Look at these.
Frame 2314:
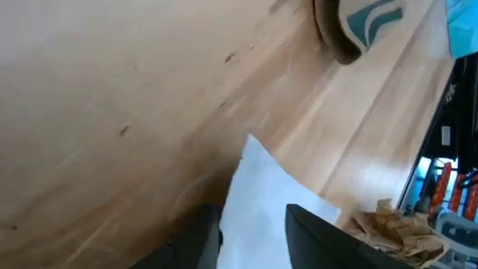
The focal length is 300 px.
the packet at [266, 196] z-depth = 124 millimetres
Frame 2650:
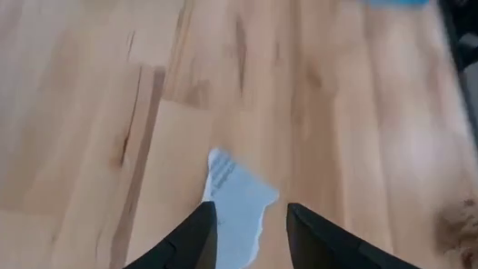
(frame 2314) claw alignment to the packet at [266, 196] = 6 millimetres to the right / 1 millimetre up
